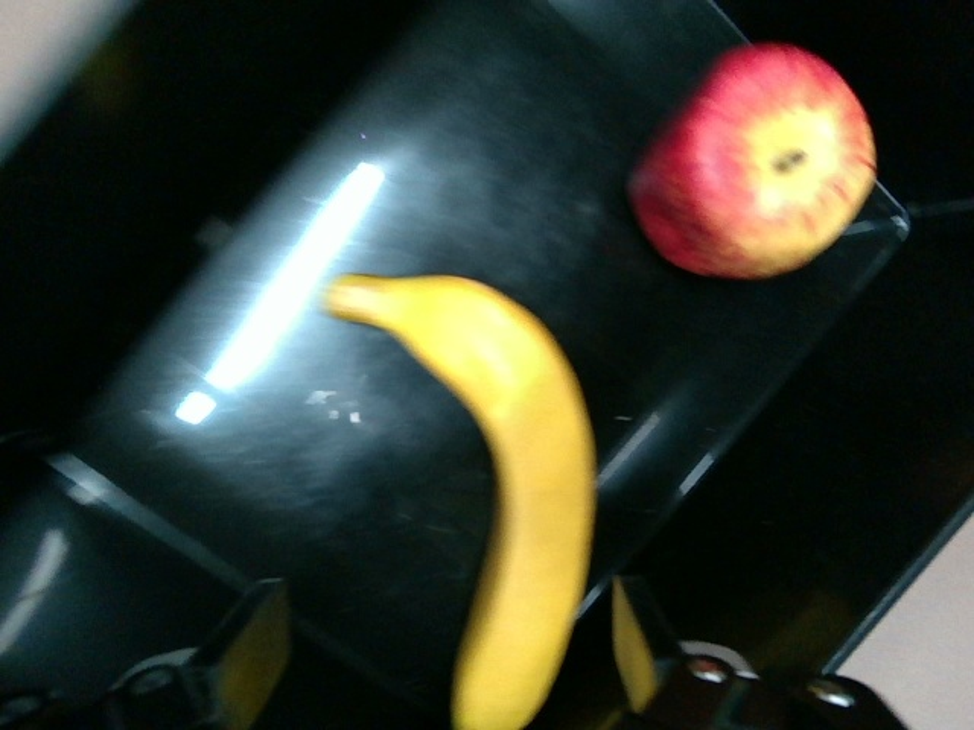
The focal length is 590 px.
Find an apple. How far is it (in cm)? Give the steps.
Position in the image: (752, 160)
Edge pixels: (680, 109), (839, 235)
Span in pixels = √((839 − 680)² + (235 − 109)²) = 203 px
Physical span ≈ 6.2 cm
Distance from the camera = focal length × physical span / span in pixels = 590 × 6.2 / 203 = 18.0 cm
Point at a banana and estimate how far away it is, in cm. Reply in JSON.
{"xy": [518, 472], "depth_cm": 18.4}
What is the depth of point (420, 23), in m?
0.214
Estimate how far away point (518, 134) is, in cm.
22.5
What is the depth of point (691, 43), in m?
0.229
